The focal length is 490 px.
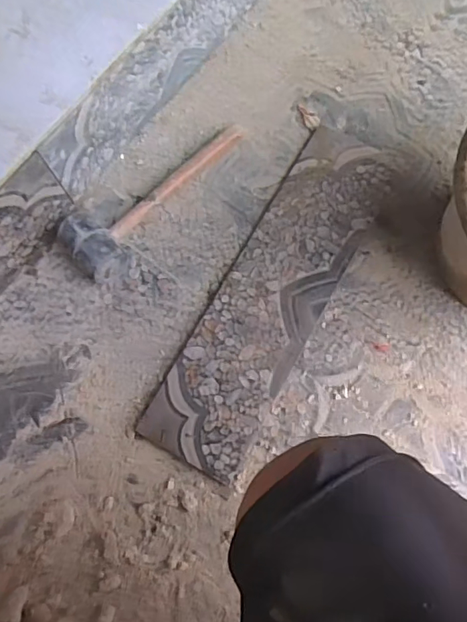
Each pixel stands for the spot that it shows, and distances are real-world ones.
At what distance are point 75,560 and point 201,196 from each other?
49.1 centimetres

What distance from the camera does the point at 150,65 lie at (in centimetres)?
64.7

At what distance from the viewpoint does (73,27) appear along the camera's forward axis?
0.601m

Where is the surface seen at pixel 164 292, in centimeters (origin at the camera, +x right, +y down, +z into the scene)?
(-9.2, -2.5, 66.4)

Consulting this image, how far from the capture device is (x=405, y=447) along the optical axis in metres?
0.613

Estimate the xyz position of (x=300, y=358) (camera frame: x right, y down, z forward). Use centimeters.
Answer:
(8.6, 6.1, 63.7)

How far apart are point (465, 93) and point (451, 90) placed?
0.065 feet

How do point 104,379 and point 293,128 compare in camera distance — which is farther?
point 293,128

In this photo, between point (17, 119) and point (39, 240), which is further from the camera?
point (39, 240)

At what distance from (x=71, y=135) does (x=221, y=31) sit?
29.9cm

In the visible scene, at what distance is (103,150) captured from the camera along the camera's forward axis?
0.673 meters

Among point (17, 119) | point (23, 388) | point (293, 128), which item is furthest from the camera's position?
point (293, 128)

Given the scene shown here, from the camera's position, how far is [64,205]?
26.47 inches

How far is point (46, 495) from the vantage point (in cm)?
59.8

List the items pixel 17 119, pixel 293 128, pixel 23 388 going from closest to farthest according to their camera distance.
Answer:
pixel 17 119, pixel 23 388, pixel 293 128

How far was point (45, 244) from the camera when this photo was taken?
2.257 feet

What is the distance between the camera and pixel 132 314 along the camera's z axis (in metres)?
0.658

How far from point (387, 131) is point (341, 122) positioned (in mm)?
68

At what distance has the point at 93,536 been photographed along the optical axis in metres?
0.584

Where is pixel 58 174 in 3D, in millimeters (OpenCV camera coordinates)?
(-221, -172, 623)

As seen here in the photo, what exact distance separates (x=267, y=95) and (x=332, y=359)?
0.403 meters

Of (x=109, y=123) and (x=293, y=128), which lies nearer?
(x=109, y=123)

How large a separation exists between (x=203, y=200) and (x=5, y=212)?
258 mm
